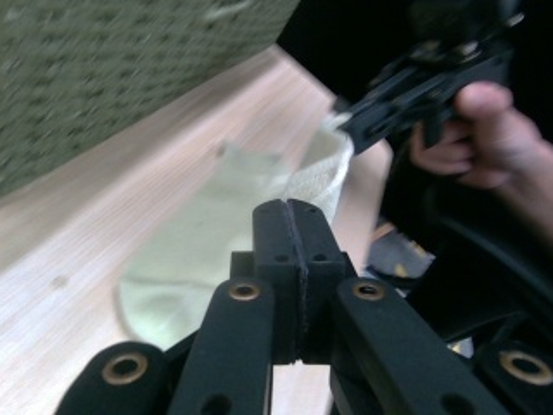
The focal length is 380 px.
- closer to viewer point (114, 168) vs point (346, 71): point (114, 168)
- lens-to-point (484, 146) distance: 290mm
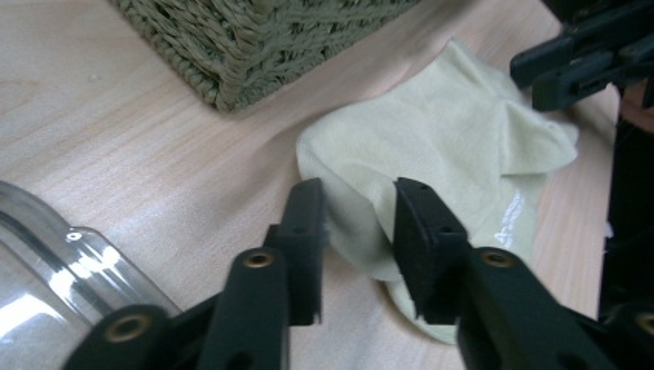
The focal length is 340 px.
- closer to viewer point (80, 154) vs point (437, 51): point (80, 154)
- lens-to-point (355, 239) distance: 101mm
